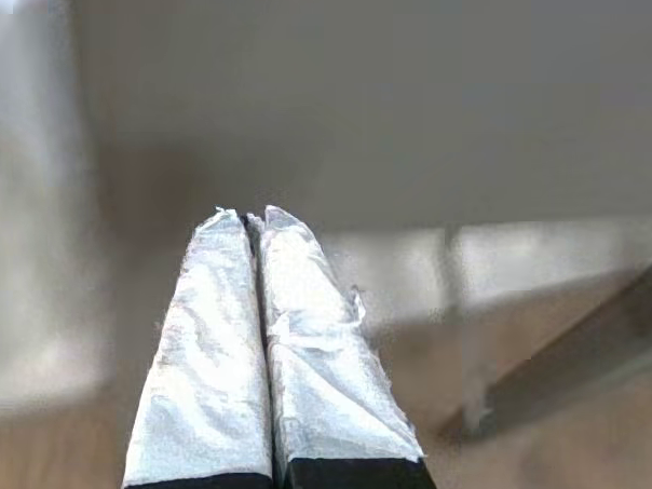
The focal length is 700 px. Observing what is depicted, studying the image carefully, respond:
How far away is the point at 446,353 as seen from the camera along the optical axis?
88.0 centimetres

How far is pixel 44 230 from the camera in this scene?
2.645ft

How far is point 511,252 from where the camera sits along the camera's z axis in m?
0.975

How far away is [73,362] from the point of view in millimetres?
745

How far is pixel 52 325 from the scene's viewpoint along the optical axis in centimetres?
75.7

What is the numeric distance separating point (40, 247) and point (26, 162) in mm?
122

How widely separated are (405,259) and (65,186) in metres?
0.436

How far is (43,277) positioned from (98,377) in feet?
0.446

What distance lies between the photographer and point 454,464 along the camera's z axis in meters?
0.821

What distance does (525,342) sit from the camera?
3.009 ft

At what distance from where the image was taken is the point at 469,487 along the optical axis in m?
0.813

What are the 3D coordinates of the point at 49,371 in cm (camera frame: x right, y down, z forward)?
(-30.1, 14.0, 73.2)

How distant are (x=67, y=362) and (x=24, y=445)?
100 mm

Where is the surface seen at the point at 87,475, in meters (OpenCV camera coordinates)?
(-0.245, 0.242, 0.696)

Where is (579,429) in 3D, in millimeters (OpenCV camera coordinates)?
(290, 217, 884)

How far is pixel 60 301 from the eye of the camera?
772 millimetres
